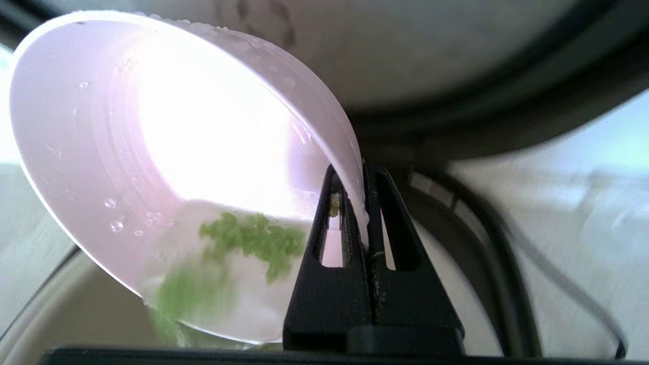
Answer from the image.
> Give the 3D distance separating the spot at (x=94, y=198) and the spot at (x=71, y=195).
9mm
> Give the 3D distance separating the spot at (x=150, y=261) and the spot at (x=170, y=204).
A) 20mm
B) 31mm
B
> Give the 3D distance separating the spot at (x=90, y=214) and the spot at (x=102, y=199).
8mm
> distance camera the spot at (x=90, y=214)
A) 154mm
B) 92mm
A
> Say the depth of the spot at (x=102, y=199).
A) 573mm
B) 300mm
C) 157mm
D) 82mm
C
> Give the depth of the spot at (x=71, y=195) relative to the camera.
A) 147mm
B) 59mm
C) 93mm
A
